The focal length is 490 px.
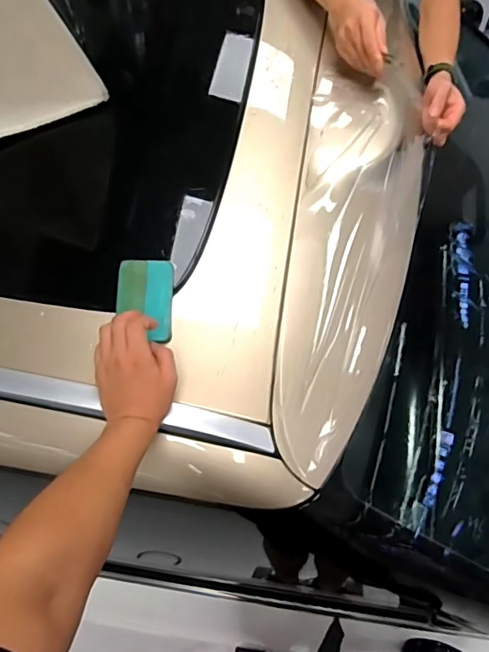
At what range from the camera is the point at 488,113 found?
1.581 meters

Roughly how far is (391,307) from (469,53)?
1.148 metres

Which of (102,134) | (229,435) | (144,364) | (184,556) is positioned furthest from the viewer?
(184,556)

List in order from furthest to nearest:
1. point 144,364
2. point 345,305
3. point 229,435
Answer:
point 345,305 → point 229,435 → point 144,364

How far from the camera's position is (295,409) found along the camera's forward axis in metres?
0.664

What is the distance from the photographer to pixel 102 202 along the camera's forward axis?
3.152 feet

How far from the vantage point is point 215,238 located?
739mm

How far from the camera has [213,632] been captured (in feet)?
5.916

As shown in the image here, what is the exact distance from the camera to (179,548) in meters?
2.152

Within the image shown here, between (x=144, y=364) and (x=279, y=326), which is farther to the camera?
(x=279, y=326)

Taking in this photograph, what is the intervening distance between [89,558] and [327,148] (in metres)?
0.696

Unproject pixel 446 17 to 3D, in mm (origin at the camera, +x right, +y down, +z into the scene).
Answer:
(395, -592, 1013)

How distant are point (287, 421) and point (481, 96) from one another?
1395 mm

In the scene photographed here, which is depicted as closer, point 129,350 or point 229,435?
point 129,350

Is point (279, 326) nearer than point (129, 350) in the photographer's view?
No

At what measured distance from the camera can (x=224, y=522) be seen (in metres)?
2.239

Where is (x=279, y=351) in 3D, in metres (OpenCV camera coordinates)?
(0.049, 0.040, 0.683)

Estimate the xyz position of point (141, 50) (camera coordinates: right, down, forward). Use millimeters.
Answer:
(-227, -601, 1163)

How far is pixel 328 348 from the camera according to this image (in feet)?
2.282

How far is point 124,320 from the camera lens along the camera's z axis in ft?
1.940

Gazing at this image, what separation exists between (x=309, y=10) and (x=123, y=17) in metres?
0.406

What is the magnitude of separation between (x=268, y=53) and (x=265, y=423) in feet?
2.150

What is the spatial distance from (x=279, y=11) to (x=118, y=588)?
1834 mm
